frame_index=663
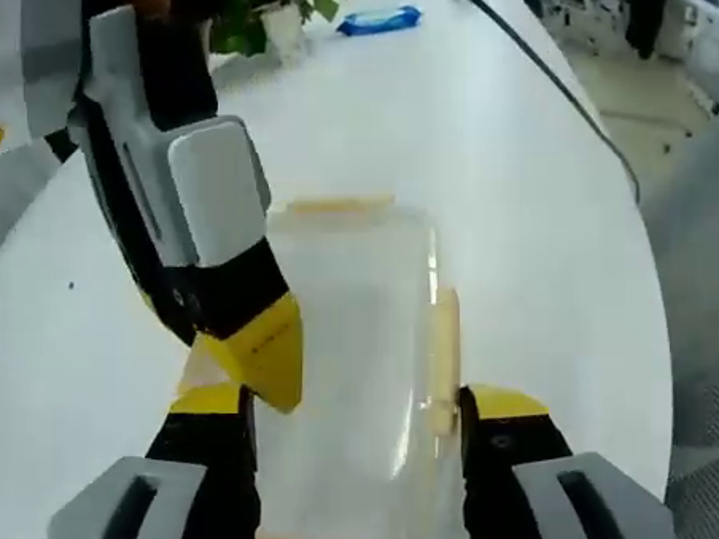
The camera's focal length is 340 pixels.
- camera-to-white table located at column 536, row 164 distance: 27 centimetres.
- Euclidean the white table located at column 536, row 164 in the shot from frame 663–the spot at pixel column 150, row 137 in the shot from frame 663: 30 centimetres.
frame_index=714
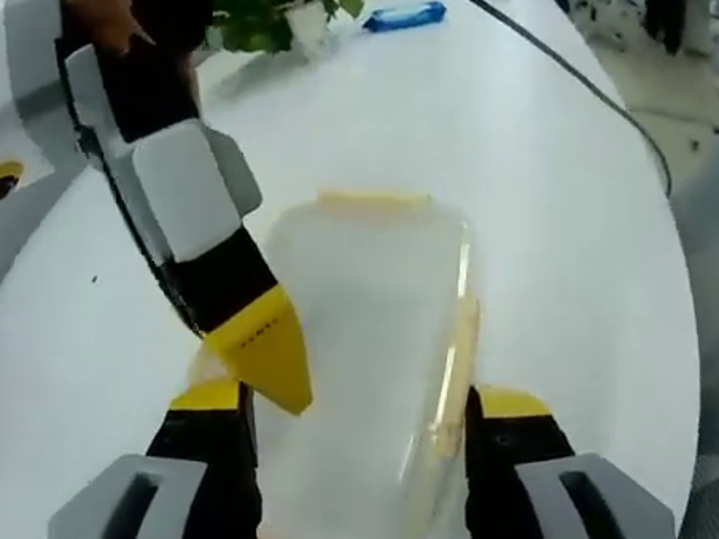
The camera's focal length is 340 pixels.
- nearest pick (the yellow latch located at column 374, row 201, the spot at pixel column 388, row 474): The spot at pixel column 388, row 474.
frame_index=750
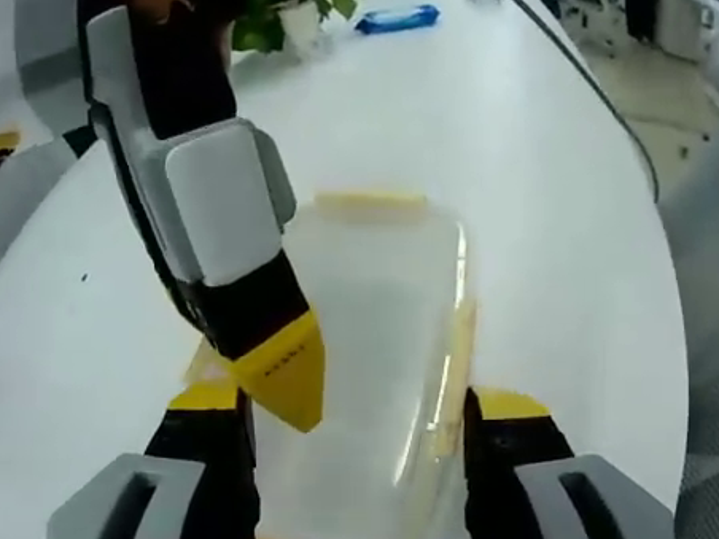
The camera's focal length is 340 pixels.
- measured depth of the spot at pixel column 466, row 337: 19 centimetres.
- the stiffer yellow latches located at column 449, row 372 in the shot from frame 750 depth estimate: 18 centimetres.
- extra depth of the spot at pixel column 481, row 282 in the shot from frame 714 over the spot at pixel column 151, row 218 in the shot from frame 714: 14 centimetres.
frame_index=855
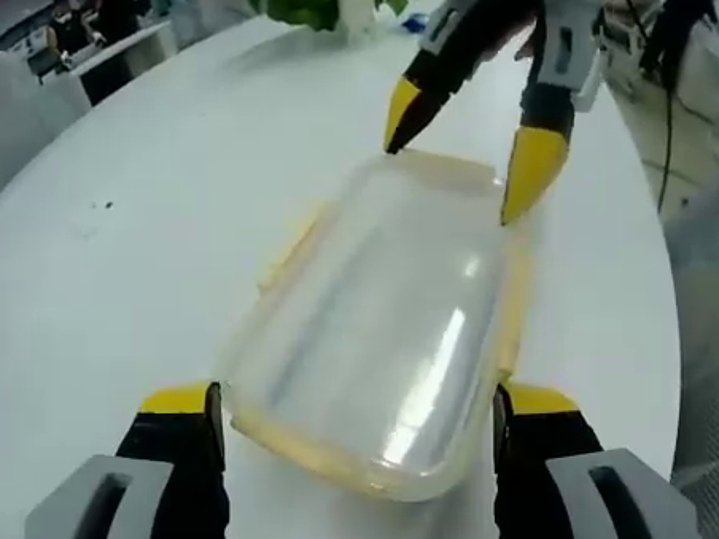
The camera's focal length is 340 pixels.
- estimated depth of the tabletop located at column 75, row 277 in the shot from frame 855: 26 centimetres.
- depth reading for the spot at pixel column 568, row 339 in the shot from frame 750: 17 centimetres.
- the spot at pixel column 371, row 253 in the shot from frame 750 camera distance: 25 centimetres.
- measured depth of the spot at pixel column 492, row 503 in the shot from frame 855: 14 centimetres.
